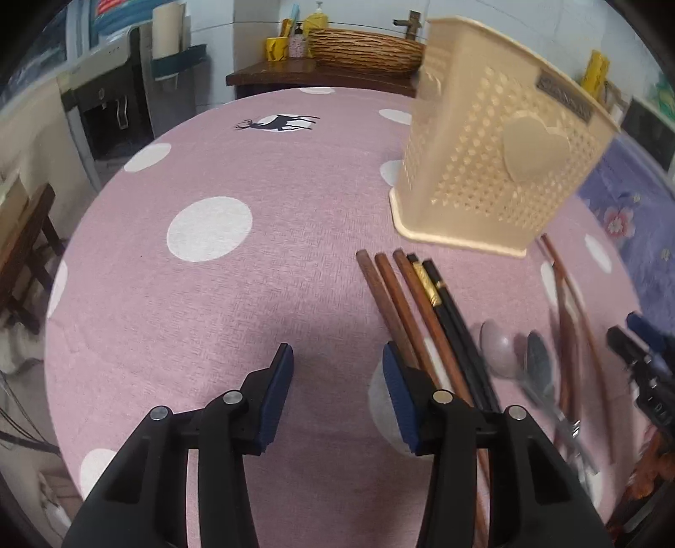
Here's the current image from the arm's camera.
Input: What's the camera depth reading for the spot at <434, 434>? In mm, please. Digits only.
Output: 61
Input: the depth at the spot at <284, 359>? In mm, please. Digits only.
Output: 104
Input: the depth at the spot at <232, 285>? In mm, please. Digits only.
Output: 148
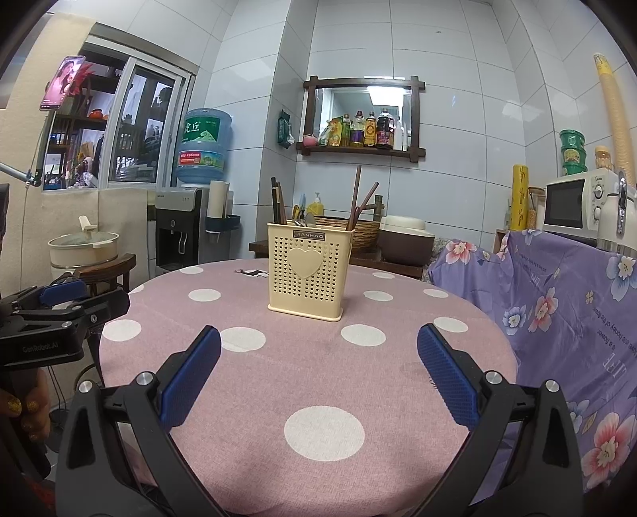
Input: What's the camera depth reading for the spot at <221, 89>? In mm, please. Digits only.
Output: 1137
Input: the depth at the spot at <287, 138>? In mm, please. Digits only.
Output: 1202
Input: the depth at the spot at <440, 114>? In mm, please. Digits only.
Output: 1151
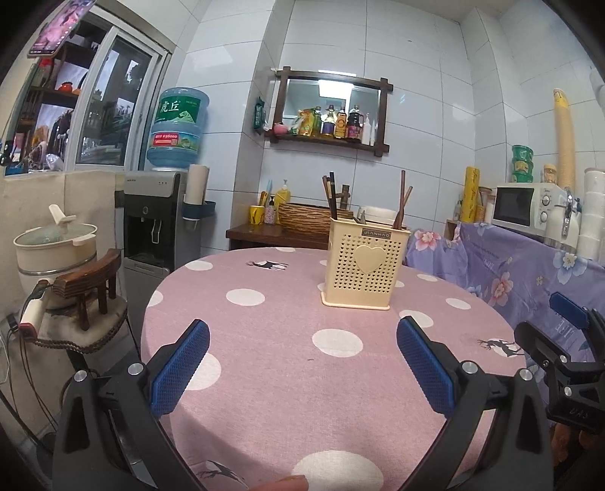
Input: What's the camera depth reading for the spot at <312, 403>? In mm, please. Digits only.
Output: 190
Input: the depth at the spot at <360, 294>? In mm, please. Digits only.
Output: 408
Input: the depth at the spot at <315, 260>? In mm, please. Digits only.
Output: 711
